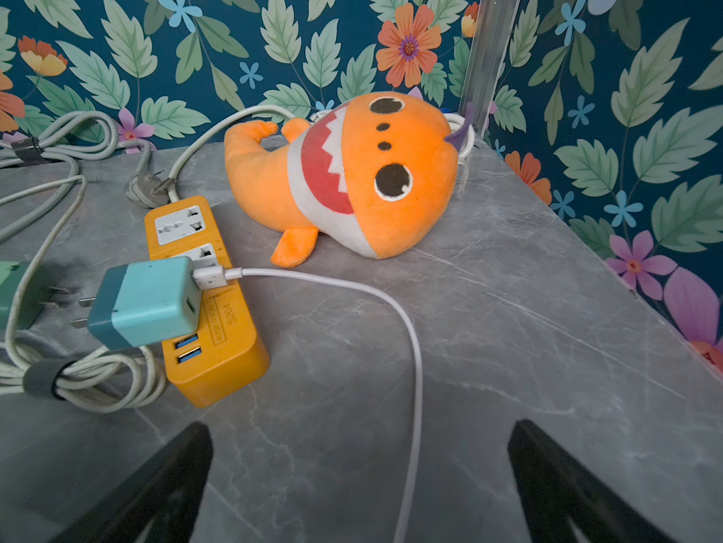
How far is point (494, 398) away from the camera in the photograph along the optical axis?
185mm

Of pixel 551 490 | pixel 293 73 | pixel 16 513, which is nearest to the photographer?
pixel 551 490

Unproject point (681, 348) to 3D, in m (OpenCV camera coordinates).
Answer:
(0.211, 0.047, 0.208)

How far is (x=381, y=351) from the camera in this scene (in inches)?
7.89

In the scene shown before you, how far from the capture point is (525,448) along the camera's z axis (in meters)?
0.082

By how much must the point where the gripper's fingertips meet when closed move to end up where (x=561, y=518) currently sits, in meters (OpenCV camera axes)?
(0.046, 0.002, -0.027)

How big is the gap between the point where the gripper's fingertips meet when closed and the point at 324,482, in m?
0.080

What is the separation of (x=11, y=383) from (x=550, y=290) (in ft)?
1.182

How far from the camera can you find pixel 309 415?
0.175 metres

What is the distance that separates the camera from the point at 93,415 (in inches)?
6.88

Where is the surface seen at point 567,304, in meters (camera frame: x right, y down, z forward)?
(0.150, 0.022, 0.229)

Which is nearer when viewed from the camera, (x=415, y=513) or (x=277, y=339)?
(x=415, y=513)

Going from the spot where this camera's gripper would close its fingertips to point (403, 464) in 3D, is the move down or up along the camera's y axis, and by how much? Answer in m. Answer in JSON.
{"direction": "down", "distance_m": 0.045}

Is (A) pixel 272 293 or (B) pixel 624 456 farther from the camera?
(A) pixel 272 293

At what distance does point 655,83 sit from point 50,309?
0.501 meters

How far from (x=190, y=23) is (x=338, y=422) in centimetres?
38.6

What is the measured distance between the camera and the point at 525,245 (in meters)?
0.269

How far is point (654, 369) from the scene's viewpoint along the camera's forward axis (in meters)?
0.198

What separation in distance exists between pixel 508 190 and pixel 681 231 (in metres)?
0.136

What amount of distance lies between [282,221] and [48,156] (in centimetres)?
33.4

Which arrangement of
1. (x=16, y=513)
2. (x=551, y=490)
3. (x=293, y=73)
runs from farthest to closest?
(x=293, y=73), (x=16, y=513), (x=551, y=490)

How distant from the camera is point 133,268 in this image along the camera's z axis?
0.169 m

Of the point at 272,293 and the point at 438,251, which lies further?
the point at 438,251

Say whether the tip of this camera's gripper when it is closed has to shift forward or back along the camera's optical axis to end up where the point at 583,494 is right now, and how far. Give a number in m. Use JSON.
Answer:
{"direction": "back", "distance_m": 0.030}

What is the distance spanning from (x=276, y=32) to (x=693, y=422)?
453 millimetres

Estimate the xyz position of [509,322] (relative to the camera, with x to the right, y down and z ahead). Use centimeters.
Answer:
(10.3, 3.3, 21.7)

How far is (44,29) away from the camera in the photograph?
0.285 meters
